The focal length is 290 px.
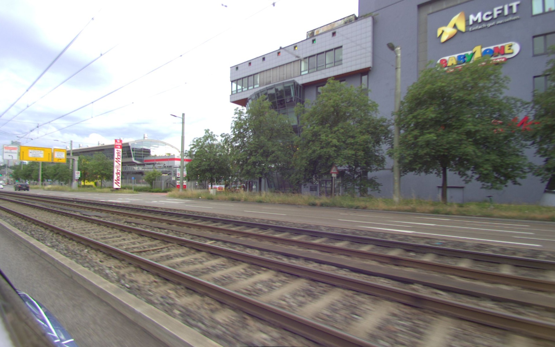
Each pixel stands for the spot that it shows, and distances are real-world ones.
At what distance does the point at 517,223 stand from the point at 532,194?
15.6 m

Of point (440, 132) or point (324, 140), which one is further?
point (324, 140)

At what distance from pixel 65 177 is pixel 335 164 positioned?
221ft

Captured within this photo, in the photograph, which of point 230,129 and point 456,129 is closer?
point 456,129

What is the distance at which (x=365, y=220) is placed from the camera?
12927 mm

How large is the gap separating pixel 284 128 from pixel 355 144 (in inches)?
427

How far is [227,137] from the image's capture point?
31423mm

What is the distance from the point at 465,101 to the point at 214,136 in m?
27.0

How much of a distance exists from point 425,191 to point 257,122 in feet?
62.5

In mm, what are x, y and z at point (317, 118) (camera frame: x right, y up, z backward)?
(3794, 4497, -24474)

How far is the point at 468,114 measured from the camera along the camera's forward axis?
16.4m

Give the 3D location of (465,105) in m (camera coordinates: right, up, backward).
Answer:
(10.93, 3.71, -16.39)

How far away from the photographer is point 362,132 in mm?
21976

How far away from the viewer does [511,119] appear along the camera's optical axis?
18.3m

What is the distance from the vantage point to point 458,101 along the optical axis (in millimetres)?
16816

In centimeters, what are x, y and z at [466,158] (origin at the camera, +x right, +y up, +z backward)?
(1282, 91, -1917)

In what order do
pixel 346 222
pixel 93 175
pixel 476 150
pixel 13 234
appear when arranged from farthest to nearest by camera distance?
pixel 93 175 > pixel 476 150 > pixel 346 222 > pixel 13 234

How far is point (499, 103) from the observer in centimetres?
1686

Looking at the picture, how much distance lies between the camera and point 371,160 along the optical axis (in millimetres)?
21424

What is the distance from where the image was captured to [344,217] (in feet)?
47.1

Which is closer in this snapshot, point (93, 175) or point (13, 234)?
point (13, 234)

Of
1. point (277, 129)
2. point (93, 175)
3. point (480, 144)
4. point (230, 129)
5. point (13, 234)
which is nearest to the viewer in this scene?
point (13, 234)

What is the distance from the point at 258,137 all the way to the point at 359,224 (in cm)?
1878
